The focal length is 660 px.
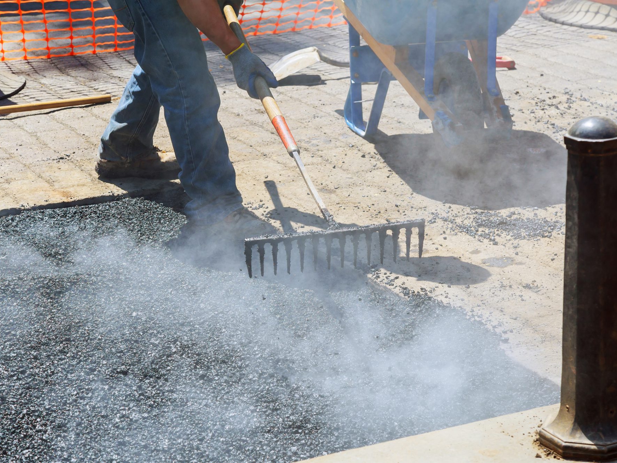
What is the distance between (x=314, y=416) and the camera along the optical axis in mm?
2340

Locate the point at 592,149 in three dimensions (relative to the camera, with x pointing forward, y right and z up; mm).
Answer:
(1617, 693, 199)

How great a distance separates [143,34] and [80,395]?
6.85 feet

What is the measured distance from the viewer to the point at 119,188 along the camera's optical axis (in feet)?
14.2

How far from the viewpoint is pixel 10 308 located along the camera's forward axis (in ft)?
9.96

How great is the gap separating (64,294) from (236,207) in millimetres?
1064

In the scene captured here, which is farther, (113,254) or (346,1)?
(346,1)

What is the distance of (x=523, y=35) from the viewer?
26.4 feet

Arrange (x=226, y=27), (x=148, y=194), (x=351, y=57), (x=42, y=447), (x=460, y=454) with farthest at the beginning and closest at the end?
(x=351, y=57)
(x=148, y=194)
(x=226, y=27)
(x=42, y=447)
(x=460, y=454)

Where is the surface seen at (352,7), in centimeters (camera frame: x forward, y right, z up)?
(478, 32, 162)

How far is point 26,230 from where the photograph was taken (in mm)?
3787

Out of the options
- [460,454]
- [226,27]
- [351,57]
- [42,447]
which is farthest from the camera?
[351,57]

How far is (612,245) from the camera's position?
5.62ft

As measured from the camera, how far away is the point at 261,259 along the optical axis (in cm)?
310

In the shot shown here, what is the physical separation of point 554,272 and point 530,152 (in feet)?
5.59

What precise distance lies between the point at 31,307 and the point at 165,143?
7.42ft

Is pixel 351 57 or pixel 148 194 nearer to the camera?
pixel 148 194

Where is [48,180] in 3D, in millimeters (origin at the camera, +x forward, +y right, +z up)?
(4395, -1750, 341)

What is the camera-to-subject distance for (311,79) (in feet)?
21.4

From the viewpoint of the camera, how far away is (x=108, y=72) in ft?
22.8

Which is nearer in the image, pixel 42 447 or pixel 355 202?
pixel 42 447

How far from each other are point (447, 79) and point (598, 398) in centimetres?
307

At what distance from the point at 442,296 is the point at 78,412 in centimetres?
163
